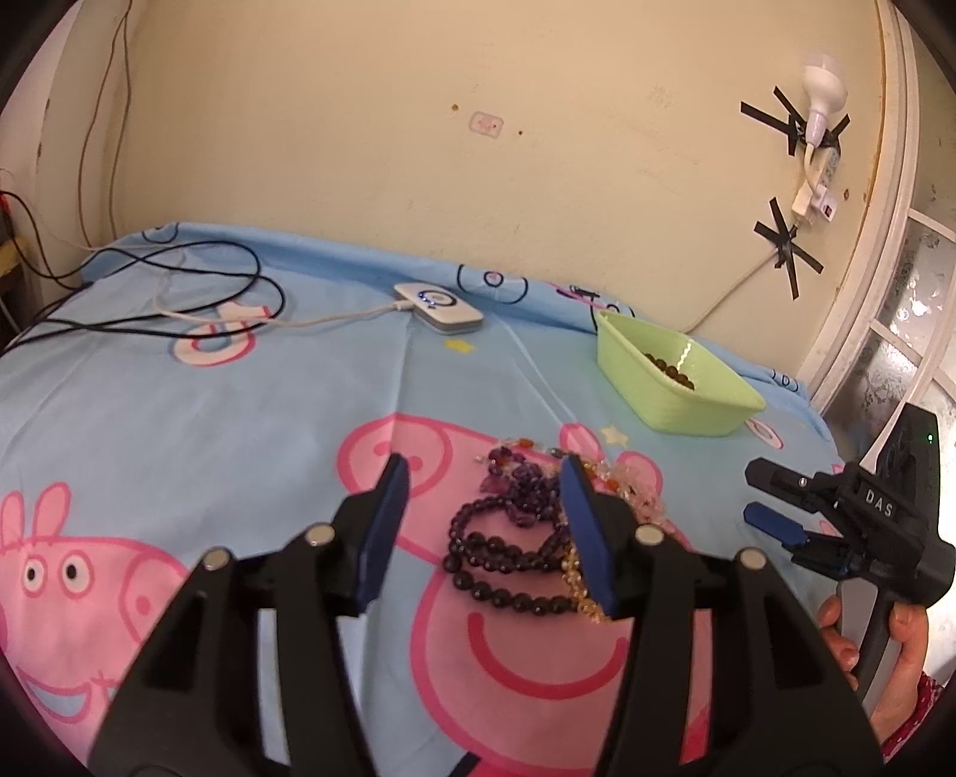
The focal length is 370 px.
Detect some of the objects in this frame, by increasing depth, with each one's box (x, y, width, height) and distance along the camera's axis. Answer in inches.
1. dark purple bead bracelet: [442, 446, 130, 170]; 7.9 in
2. light green plastic basket: [596, 311, 170, 125]; 10.8 in
3. white electronic device: [394, 283, 89, 52]; 14.1 in

